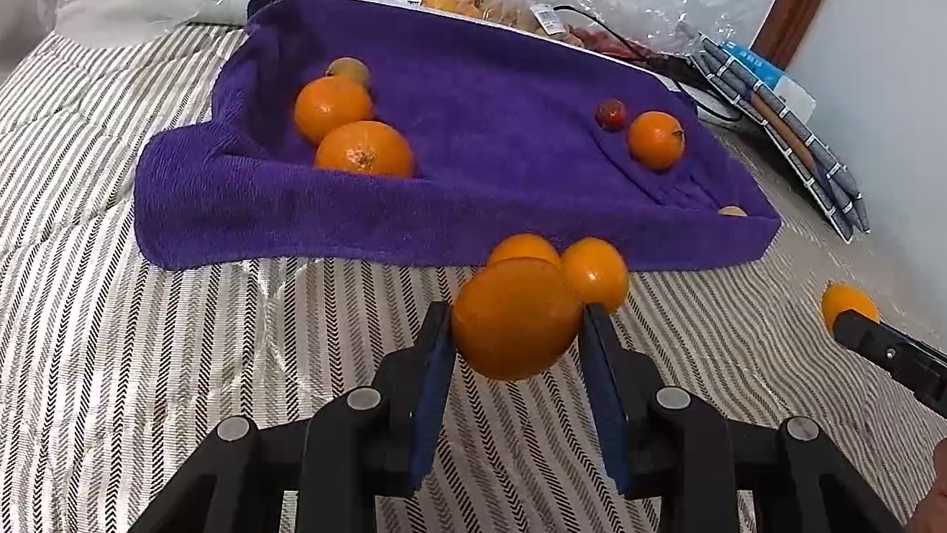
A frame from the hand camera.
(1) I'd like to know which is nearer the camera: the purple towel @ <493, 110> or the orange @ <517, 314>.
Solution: orange
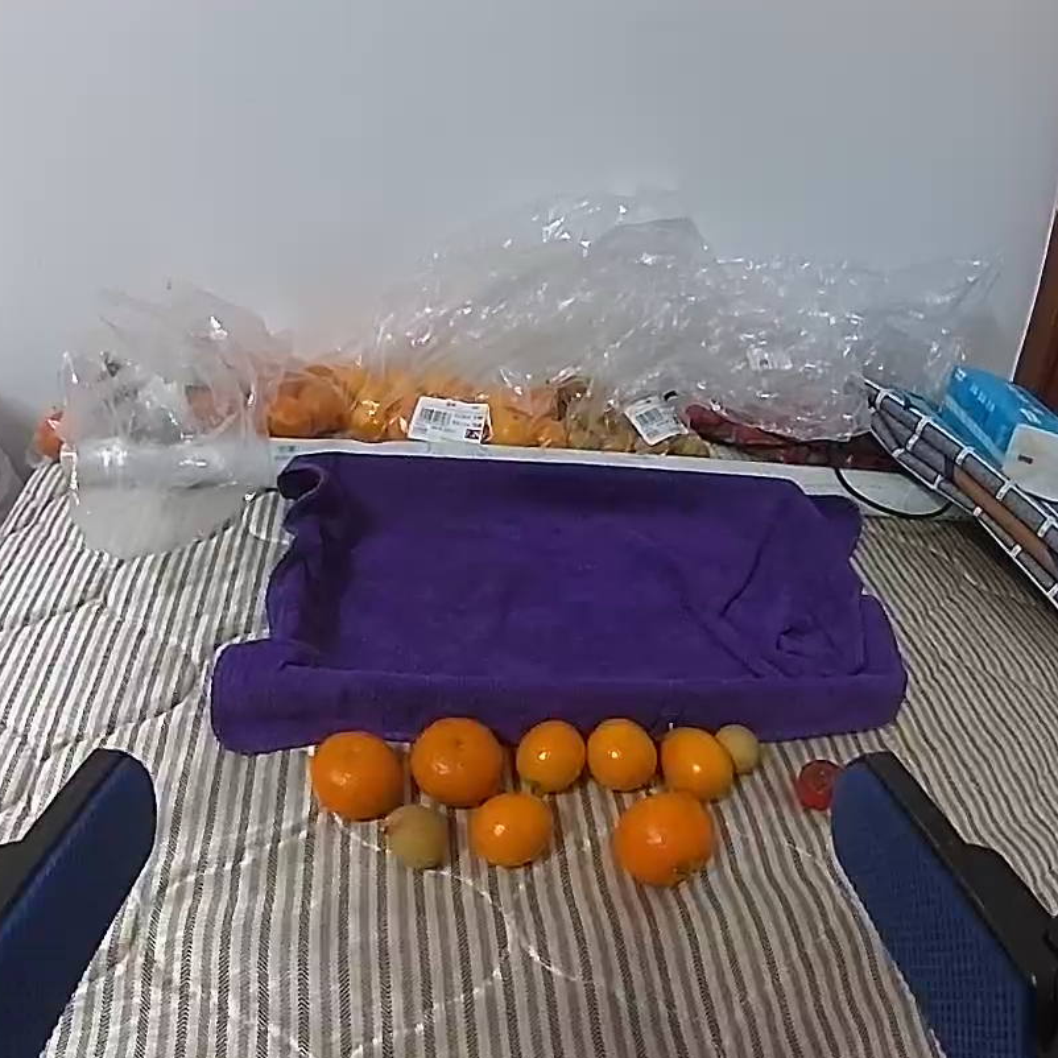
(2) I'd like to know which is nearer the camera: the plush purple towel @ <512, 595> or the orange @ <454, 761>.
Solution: orange
